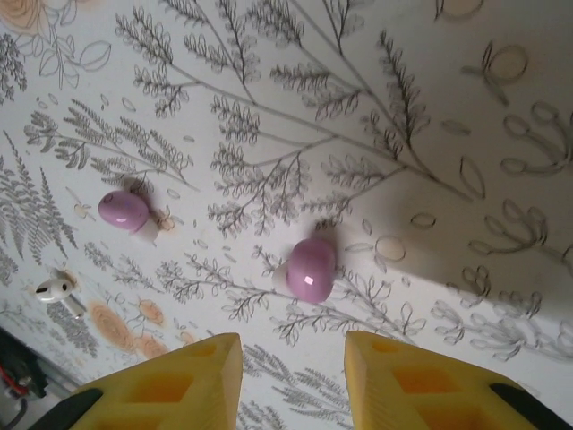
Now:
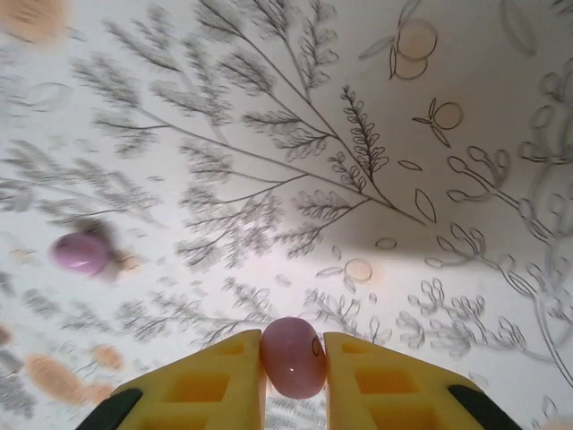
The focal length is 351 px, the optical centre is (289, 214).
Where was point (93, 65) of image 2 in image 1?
[134, 21]
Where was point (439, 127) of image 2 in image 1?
[495, 79]
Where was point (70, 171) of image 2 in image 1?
[115, 130]
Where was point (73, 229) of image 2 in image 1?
[119, 188]
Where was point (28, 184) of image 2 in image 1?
[82, 142]
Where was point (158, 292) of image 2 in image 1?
[191, 255]
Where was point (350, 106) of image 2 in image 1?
[387, 55]
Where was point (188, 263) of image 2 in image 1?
[218, 228]
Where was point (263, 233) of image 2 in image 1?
[290, 200]
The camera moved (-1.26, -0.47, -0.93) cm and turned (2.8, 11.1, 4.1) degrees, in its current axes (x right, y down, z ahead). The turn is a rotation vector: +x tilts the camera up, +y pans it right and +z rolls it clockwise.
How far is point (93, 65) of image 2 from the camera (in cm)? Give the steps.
Match in image 1: (134, 21)
Lens distortion: small
With the camera's turn undone = (134, 21) rotated by (-2.8, -11.1, -4.1) degrees = (35, 37)
Shift in x = 35 - 93 = -58 px
Pixels from centre = 35 - 289 = -254 px
Depth = (focal length * move right - pixels from centre * move ahead) / shift = (351 * (-1.26) - (-254) * (-0.93)) / (-58) = (-442.26 - 236.22) / (-58) = -678.48 / (-58) = 11.7 cm
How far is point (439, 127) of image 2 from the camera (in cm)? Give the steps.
Match in image 1: (495, 79)
Lens distortion: small
With the camera's turn undone = (495, 79) rotated by (-2.8, -11.1, -4.1) degrees = (401, 98)
Shift in x = 401 - 439 = -38 px
Pixels from centre = 401 - 289 = 112 px
Depth = (focal length * move right - pixels from centre * move ahead) / shift = (351 * (-1.26) - 112 * (-0.93)) / (-38) = (-442.26 - (-104.16)) / (-38) = -338.1 / (-38) = 8.9 cm
